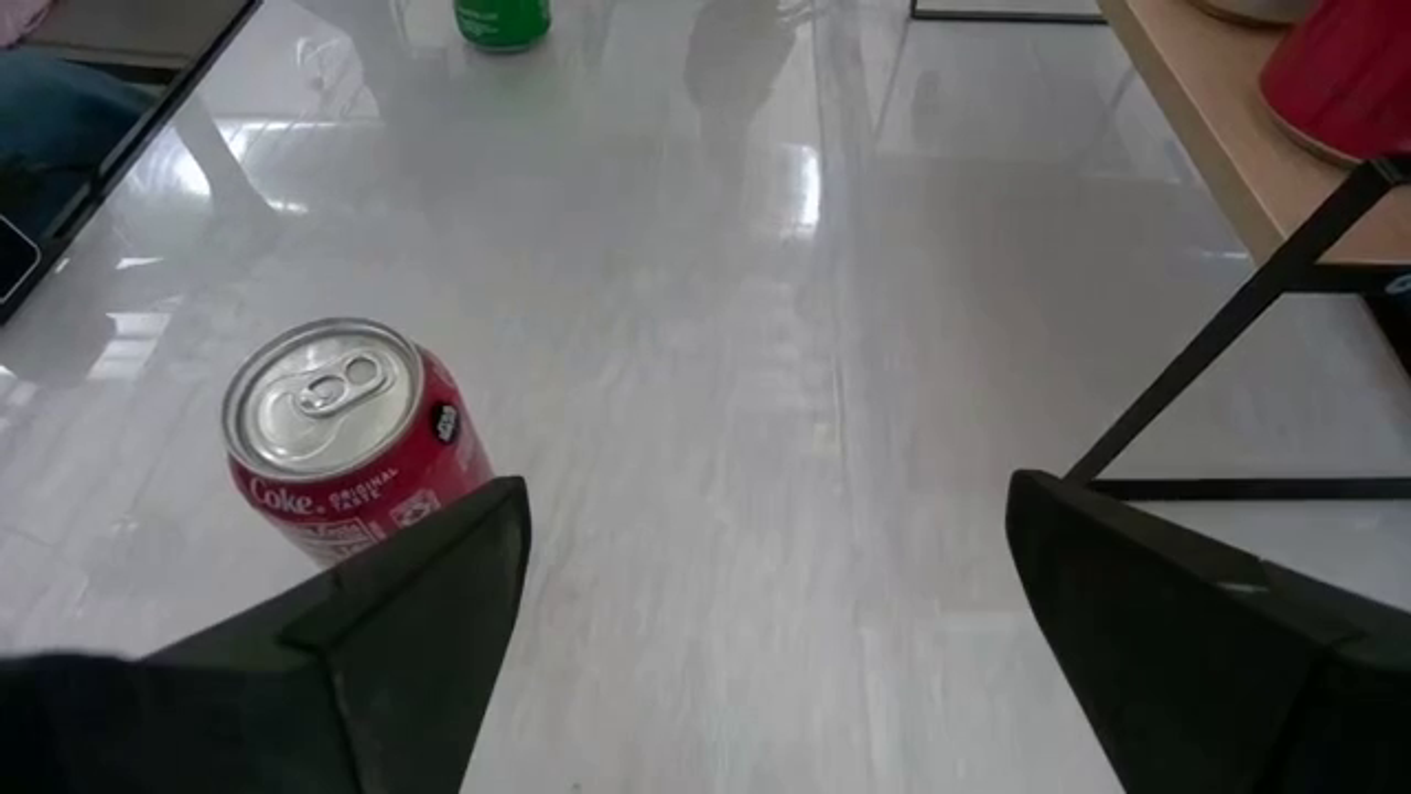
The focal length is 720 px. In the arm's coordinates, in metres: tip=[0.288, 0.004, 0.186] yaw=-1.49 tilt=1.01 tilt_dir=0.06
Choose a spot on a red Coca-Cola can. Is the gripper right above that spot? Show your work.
Red Coca-Cola can: at (356, 448)
Where the gripper would land: (715, 767)
Gap right in the picture ≈ -0.102 m
Gap up in the picture ≈ 0.052 m
Picture right, in the arm's axes = (cos(yaw), sin(yaw)) = (cos(-1.49), sin(-1.49)) = (0.081, -0.997)
Picture up, in the arm's axes = (-sin(yaw), cos(yaw)) = (0.997, 0.081)
Move = gap right * picture right + gap up * picture up = -0.102 * (0.081, -0.997) + 0.052 * (0.997, 0.081) = (0.044, 0.106) m
New position = tip + move = (0.288, 0.004) + (0.044, 0.106) = (0.332, 0.110) m
Length of the move = sqrt(0.044^2 + 0.106^2) = 0.115 m
Lined up (within 0.02 m)? 0.115 >= 0.02, so no
